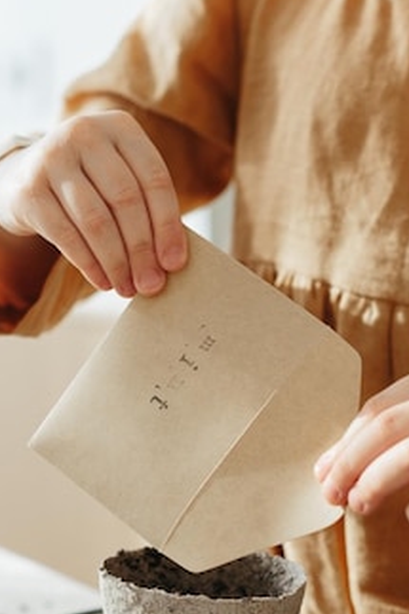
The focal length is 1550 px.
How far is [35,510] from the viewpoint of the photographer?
5.68 ft

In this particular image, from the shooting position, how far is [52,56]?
3.31 meters

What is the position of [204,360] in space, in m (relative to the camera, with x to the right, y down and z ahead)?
(0.00, 0.02, 0.71)

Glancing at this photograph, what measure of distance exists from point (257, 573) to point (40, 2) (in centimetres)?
266

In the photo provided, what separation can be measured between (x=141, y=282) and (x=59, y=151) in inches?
4.0

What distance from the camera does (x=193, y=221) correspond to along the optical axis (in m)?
2.90

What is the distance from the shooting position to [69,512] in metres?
1.68

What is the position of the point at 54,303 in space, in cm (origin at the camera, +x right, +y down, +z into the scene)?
(-9, 0, 98)

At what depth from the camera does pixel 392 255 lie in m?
0.92

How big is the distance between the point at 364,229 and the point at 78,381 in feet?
0.90

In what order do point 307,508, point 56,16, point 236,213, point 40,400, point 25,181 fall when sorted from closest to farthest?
point 307,508, point 25,181, point 236,213, point 40,400, point 56,16

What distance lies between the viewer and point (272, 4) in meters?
1.03

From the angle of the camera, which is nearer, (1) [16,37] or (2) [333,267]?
(2) [333,267]

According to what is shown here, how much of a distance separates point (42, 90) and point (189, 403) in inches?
107

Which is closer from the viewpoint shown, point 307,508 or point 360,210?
point 307,508

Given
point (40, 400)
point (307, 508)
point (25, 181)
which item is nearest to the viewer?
point (307, 508)

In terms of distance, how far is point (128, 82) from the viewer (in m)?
1.04

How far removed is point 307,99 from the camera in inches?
38.9

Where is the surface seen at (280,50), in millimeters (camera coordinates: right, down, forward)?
(49, -167, 1016)

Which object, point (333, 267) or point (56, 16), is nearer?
point (333, 267)

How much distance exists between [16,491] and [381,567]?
89 centimetres

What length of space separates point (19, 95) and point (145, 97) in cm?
239

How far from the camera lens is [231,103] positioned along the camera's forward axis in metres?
1.08
